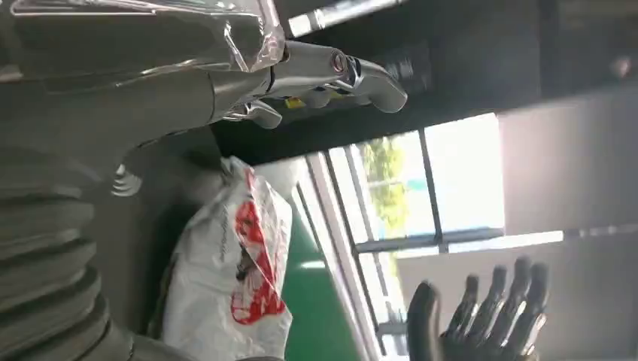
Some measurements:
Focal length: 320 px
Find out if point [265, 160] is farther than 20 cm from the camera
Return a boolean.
True

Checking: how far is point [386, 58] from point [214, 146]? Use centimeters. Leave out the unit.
27.4

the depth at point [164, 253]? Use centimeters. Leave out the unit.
34.6

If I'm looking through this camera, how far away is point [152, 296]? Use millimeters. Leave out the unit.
316

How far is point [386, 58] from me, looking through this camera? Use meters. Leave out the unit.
0.350

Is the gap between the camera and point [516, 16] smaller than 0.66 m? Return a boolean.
True

